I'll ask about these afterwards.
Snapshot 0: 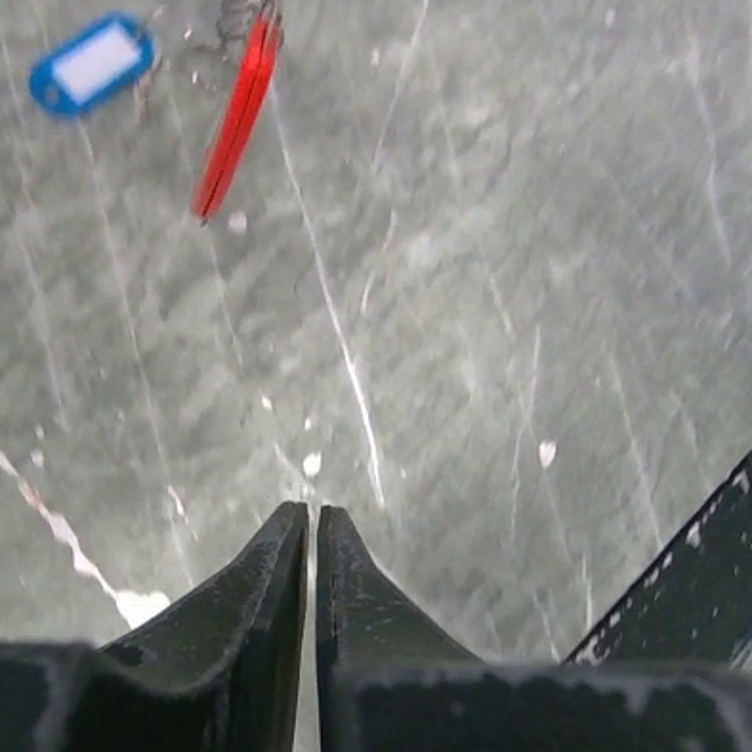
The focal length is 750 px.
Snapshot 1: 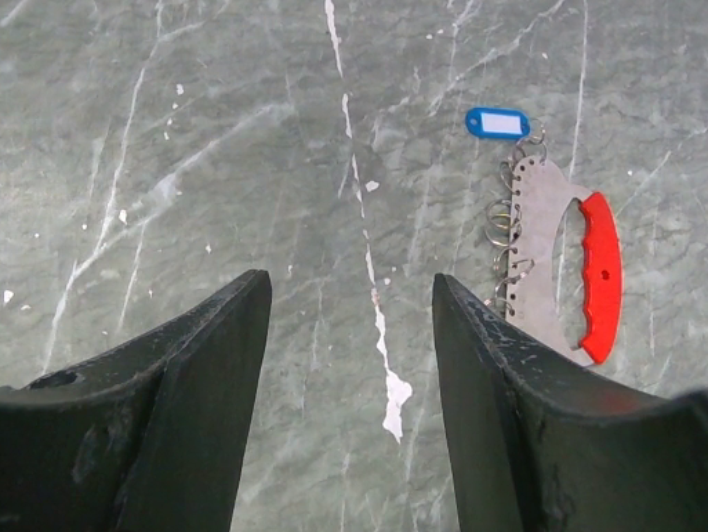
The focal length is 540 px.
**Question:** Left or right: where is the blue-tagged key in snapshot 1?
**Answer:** right

